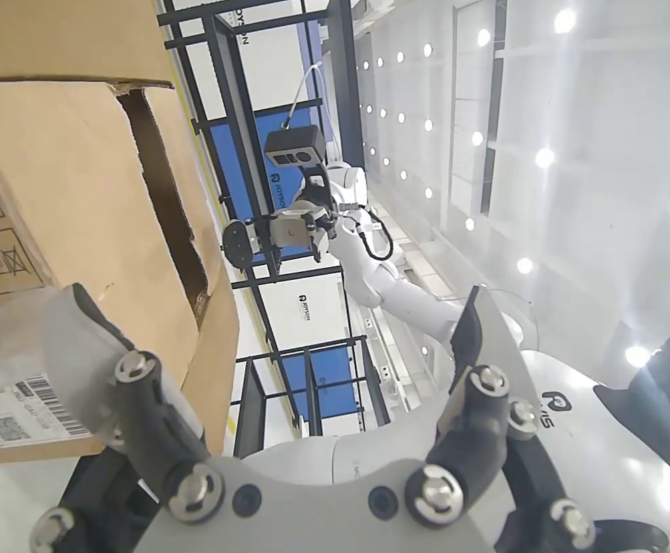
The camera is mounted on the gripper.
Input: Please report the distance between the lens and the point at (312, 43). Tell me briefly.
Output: Looks like 2590 mm.
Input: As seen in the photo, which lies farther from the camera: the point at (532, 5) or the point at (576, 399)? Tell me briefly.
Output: The point at (532, 5) is deeper.
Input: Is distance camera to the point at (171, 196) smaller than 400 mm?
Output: yes
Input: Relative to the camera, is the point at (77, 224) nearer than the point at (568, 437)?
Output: yes
